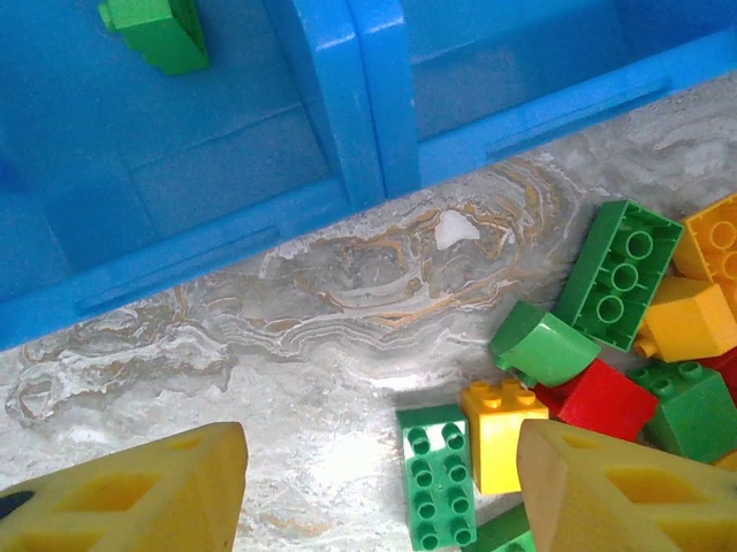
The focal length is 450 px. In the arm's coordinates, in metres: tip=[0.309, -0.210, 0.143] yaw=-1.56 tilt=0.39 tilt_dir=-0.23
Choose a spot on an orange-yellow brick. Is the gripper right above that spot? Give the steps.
Orange-yellow brick: pixel (495, 408)
Where the gripper would land: (355, 331)
Offset right in the image ≈ 0.061 m
Offset up in the image ≈ -0.032 m
Image right, in the arm's axes = (cos(yaw), sin(yaw)) = (cos(-1.56), sin(-1.56)) = (0.011, -1.000)
Image up, in the arm's axes = (-sin(yaw), cos(yaw)) = (1.000, 0.011)
Move = offset right × image right + offset up × image up = 0.061 × (0.011, -1.000) + (-0.032) × (1.000, 0.011) = (-0.031, -0.061) m
Goal = tip + move = (0.309, -0.210) + (-0.031, -0.061) = (0.278, -0.271) m
Distance to move = √((-0.031)² + (-0.061)²) = 0.068 m
Lined up (within 0.02 m)? 0.068 ≥ 0.02, so no
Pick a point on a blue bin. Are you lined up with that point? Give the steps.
Blue bin: pixel (144, 178)
Where the gripper would land: (355, 331)
Offset right in the image ≈ -0.093 m
Offset up in the image ≈ 0.072 m
Image right, in the arm's axes = (cos(yaw), sin(yaw)) = (cos(-1.56), sin(-1.56)) = (0.011, -1.000)
Image up, in the arm's axes = (-sin(yaw), cos(yaw)) = (1.000, 0.011)
Move = offset right × image right + offset up × image up = -0.093 × (0.011, -1.000) + 0.072 × (1.000, 0.011) = (0.071, 0.094) m
Goal = tip + move = (0.309, -0.210) + (0.071, 0.094) = (0.380, -0.116) m
Distance to move = √(0.071² + 0.094²) = 0.118 m
Lined up (within 0.02 m)? 0.118 ≥ 0.02, so no
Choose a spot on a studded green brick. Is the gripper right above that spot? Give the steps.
Studded green brick: pixel (692, 426)
Where the gripper would land: (355, 331)
Offset right in the image ≈ 0.155 m
Offset up in the image ≈ -0.044 m
Image right, in the arm's axes = (cos(yaw), sin(yaw)) = (cos(-1.56), sin(-1.56)) = (0.011, -1.000)
Image up, in the arm's axes = (-sin(yaw), cos(yaw)) = (1.000, 0.011)
Move = offset right × image right + offset up × image up = 0.155 × (0.011, -1.000) + (-0.044) × (1.000, 0.011) = (-0.042, -0.155) m
Goal = tip + move = (0.309, -0.210) + (-0.042, -0.155) = (0.267, -0.365) m
Distance to move = √((-0.042)² + (-0.155)²) = 0.161 m
Lined up (within 0.02 m)? 0.161 ≥ 0.02, so no
